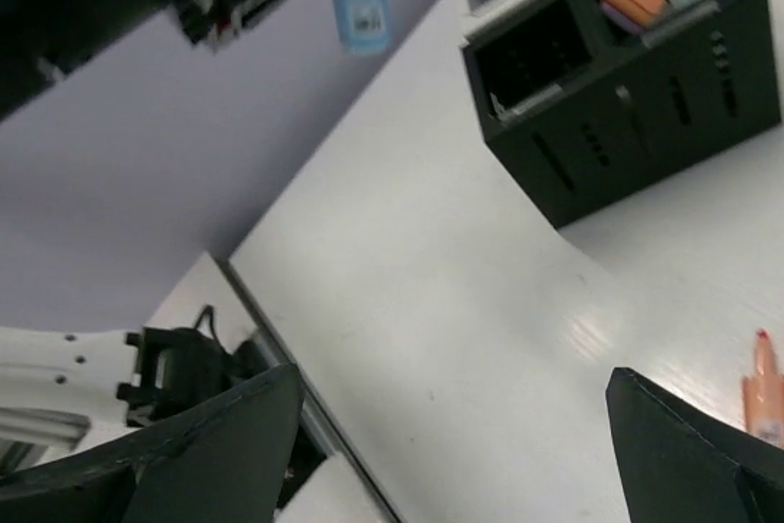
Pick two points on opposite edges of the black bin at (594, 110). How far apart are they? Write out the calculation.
Actual size ≈ 18.4 cm
Opposite edges: (484, 138), (767, 4)
Apparent size = √((767 − 484)² + (138 − 4)²) = 313 px
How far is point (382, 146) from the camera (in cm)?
65.6
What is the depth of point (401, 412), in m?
0.494
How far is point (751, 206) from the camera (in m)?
0.404
